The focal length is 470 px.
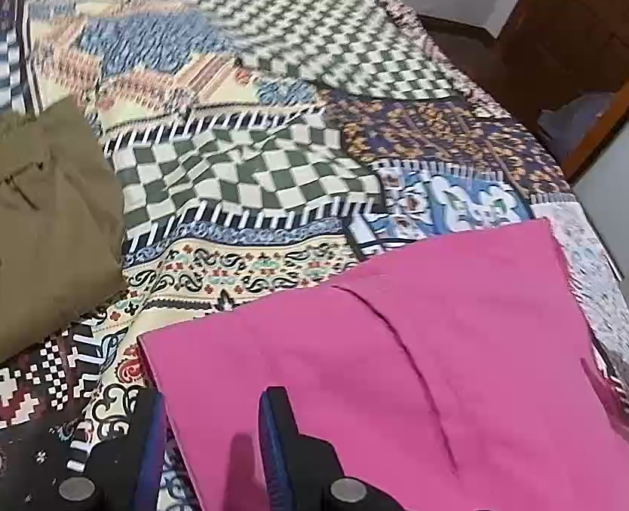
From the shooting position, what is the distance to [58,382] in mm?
187

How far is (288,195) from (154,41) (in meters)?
0.183

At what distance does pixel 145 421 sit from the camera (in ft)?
0.324

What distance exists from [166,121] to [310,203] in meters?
0.119

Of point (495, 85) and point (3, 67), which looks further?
point (495, 85)

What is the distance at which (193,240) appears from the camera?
9.01 inches

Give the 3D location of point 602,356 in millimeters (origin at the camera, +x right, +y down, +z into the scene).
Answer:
(252, 78, 334)

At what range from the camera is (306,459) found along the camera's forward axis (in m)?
0.088

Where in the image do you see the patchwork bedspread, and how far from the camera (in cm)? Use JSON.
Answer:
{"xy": [250, 117], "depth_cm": 32.9}

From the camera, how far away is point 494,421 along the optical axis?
0.192m

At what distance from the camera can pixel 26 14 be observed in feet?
1.102

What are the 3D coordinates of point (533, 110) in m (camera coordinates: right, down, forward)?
(1.032, -0.660, 1.892)

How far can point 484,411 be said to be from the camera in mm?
193

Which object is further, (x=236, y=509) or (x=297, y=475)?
(x=236, y=509)

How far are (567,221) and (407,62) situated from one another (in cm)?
24.3

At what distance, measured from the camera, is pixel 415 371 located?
187mm

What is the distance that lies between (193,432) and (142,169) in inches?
7.82
